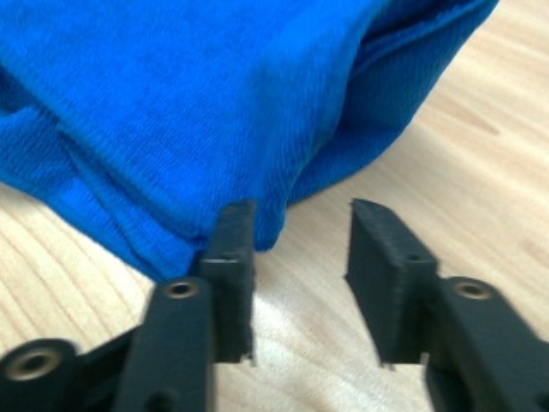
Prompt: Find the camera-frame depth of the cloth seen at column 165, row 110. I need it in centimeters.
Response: 15.4cm

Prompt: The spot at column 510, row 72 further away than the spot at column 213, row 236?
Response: yes

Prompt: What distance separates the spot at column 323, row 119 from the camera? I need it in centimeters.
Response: 11.0cm

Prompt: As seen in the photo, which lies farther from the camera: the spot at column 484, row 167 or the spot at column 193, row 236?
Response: the spot at column 484, row 167

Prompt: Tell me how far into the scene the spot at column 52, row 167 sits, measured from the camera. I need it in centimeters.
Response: 15.3cm

